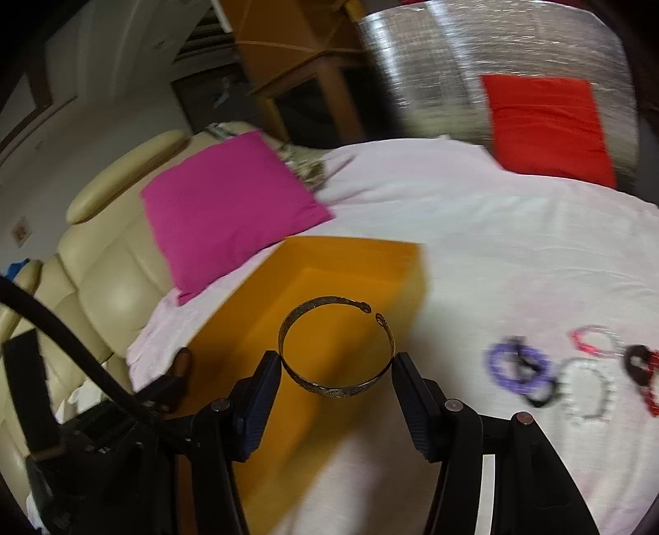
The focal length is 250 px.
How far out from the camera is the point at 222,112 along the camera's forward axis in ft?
10.53

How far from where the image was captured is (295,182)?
537 mm

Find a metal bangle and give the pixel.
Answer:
[336,350]

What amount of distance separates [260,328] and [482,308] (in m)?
0.27

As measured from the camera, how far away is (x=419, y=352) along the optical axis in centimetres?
22.1

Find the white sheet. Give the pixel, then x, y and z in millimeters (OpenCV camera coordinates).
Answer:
[494, 247], at (206, -55, 275)

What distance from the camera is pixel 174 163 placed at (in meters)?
0.65

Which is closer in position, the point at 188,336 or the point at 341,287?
the point at 341,287

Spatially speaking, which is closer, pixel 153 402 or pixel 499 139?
pixel 153 402

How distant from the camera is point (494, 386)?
0.542 ft

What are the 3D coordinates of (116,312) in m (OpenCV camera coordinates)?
(-0.551, 0.056, 0.468)

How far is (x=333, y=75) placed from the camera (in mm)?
625

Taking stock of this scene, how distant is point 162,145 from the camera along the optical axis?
23.45 inches

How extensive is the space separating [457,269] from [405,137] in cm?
84.0

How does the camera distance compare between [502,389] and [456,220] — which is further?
[456,220]

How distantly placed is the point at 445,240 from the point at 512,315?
15.5cm

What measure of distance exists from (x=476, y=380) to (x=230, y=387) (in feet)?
0.85

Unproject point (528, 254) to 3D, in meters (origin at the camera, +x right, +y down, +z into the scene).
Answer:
(0.239, -0.044, 0.242)

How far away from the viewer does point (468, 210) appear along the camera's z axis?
1.203 ft
